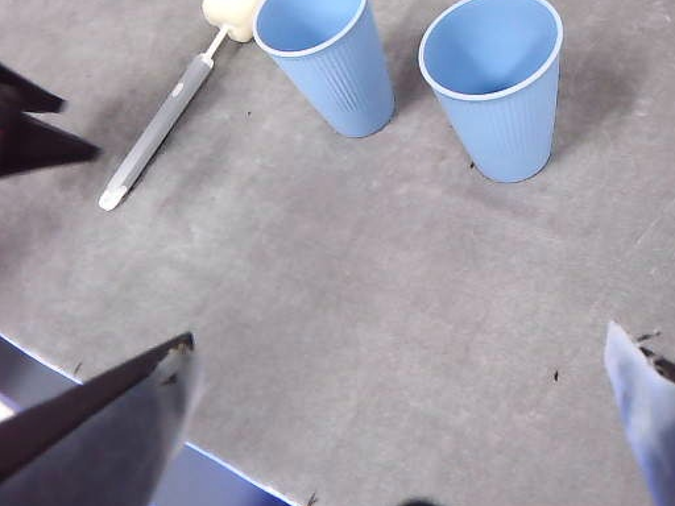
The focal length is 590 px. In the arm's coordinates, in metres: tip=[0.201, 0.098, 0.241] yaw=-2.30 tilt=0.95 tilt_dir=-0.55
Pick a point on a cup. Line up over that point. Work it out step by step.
Cup: pixel (492, 50)
Where the gripper would land: (506, 503)
Error right in the image: about 0.020 m, ignoring height (the point only appears left of the landing spot because of the viewpoint)
Error up in the image: about 0.259 m
Image right, in the arm's axes = (cos(yaw), sin(yaw)) = (cos(-2.30), sin(-2.30)) = (-0.666, -0.746)
Image up, in the arm's axes = (-sin(yaw), cos(yaw)) = (0.746, -0.666)
Move = error right * image right + error up * image up = 0.020 * (-0.666, -0.746) + 0.259 * (0.746, -0.666) = (0.180, -0.187) m
Target = tip + move = (0.201, 0.098) + (0.180, -0.187) = (0.381, -0.089) m
Distance to move = sqrt(0.180^2 + (-0.187)^2) = 0.260 m
Lined up to begin with (within 0.02 m)? 0.260 >= 0.02, so no
